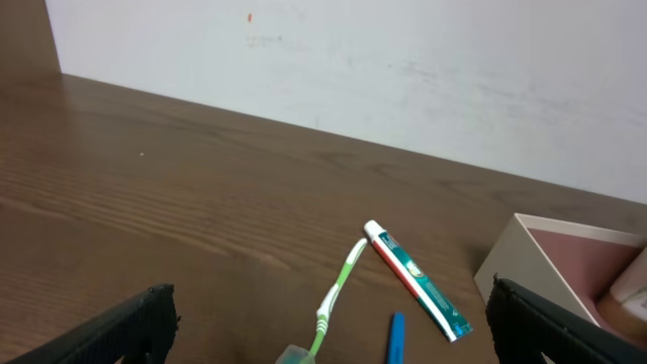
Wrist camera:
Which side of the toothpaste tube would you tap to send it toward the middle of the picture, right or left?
Right

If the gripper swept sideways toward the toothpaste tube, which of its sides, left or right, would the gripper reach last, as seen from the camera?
Right

